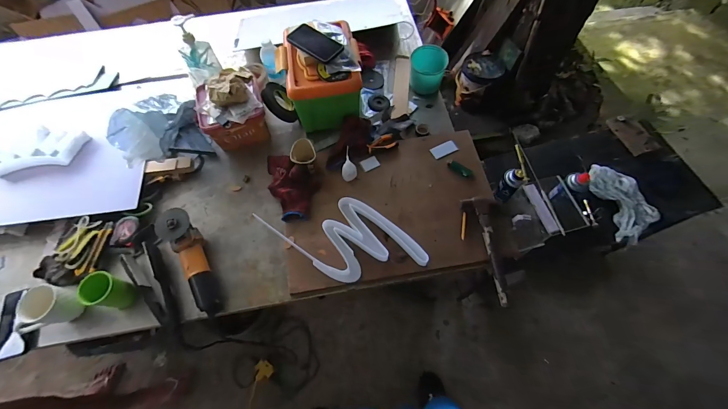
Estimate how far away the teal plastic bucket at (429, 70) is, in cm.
106.9
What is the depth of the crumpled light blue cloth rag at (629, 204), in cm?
108.6
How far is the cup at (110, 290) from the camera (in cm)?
76.7
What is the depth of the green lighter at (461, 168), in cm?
93.5
